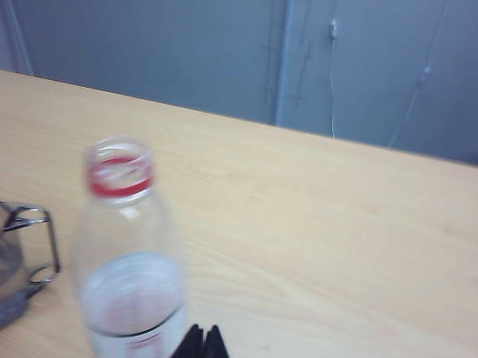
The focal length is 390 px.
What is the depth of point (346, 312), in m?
0.39
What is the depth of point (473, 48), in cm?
147.3
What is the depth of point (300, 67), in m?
1.76
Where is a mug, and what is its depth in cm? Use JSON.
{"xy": [2, 284], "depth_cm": 33.2}
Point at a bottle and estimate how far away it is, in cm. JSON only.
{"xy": [127, 269], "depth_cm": 20.7}
